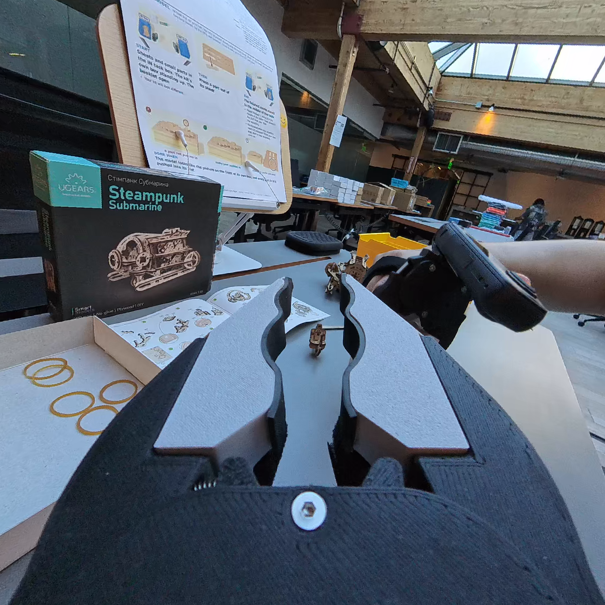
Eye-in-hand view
Given the spot at pixel (94, 274) and the spot at pixel (251, 433), return the one closer to the camera.
The spot at pixel (251, 433).
Range to the spot at pixel (320, 281)? A rough figure will do.
Around 66 centimeters.
Could you estimate how far the spot at pixel (25, 37) is from the camera? A rough figure will do.
Around 287 centimeters.
The spot at pixel (308, 239) farther than the spot at pixel (539, 412) by? A rough figure will do.
Around 48 centimeters.
